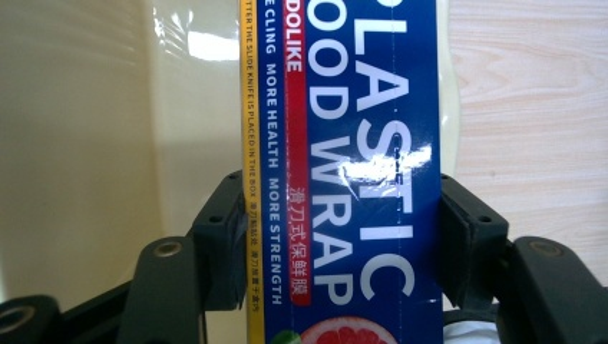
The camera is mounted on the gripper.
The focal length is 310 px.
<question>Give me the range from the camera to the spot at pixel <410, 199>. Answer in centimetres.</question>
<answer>~8.4 cm</answer>
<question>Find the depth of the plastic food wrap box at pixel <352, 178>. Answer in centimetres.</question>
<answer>~8.3 cm</answer>
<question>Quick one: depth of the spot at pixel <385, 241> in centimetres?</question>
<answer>~8.3 cm</answer>
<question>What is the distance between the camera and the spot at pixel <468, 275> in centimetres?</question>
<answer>~7.4 cm</answer>
